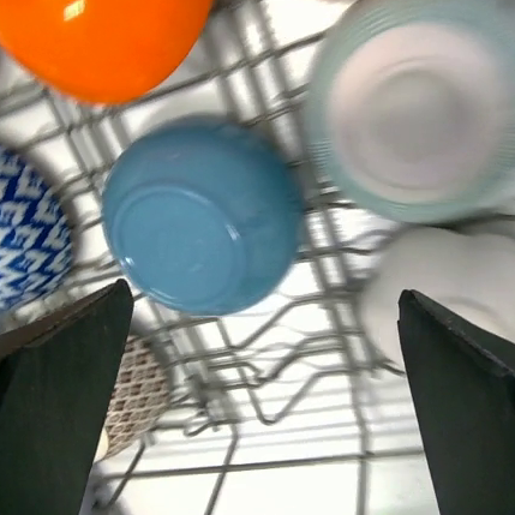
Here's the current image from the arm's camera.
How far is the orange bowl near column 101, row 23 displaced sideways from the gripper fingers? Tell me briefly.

About 0.066 m to the left.

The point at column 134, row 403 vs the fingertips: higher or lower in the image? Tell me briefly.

In the image, the point at column 134, row 403 appears lower than the fingertips.

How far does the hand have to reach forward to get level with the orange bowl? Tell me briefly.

That'd be 0.099 m.

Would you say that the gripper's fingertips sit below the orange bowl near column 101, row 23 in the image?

Yes.

